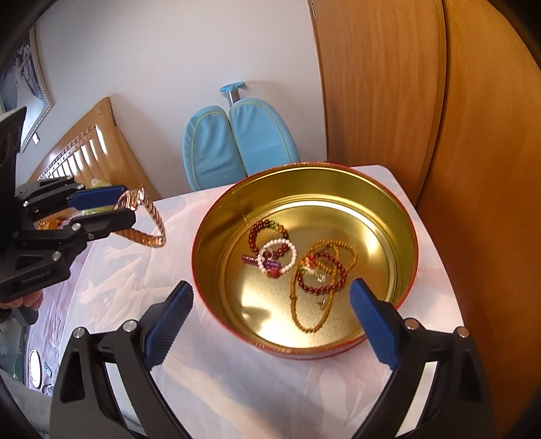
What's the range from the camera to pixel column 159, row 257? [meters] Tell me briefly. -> About 0.351 m.
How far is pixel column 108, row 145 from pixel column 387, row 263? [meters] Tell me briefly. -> Straight line: 1.292 m.
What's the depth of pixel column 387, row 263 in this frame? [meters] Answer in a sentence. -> Pixel column 387, row 263 sits about 0.257 m away.
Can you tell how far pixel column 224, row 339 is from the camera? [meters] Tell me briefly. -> Around 0.236 m.
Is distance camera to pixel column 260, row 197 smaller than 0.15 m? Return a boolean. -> False
